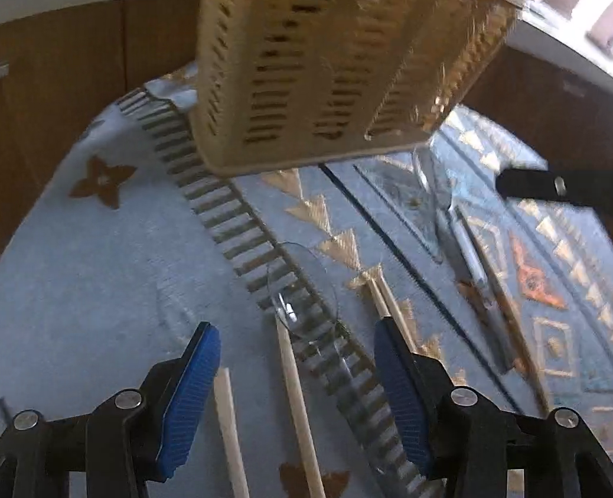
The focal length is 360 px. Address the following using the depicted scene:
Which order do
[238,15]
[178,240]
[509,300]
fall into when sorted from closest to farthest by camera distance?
[238,15] < [178,240] < [509,300]

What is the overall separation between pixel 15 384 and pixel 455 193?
305 mm

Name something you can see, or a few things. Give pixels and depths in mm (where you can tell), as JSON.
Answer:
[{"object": "clear plastic spoon", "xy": [299, 290]}, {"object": "tan slotted utensil basket", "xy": [328, 48], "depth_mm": 153}, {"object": "blue patterned cloth", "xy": [110, 261], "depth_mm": 167}]

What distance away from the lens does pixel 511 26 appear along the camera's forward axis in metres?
0.171

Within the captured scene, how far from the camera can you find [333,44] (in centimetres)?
15.1

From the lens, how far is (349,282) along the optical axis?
7.81 inches

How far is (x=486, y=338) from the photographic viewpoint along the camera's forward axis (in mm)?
205

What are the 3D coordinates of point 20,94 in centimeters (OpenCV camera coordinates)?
(-24.7, -13.1, 22.0)

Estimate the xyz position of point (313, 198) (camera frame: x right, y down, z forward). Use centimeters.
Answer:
(0.4, -3.1, 22.0)

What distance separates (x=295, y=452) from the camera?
5.83 inches

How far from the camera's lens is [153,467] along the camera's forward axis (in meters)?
0.062

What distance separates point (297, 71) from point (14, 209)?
37.1 centimetres

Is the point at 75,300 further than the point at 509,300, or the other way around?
the point at 509,300

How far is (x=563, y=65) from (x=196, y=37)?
1.952 feet

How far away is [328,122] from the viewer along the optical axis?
204 mm

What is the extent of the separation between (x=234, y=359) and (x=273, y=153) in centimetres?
12.1

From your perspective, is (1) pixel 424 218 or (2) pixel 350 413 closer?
(2) pixel 350 413

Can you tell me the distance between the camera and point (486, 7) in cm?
15.0
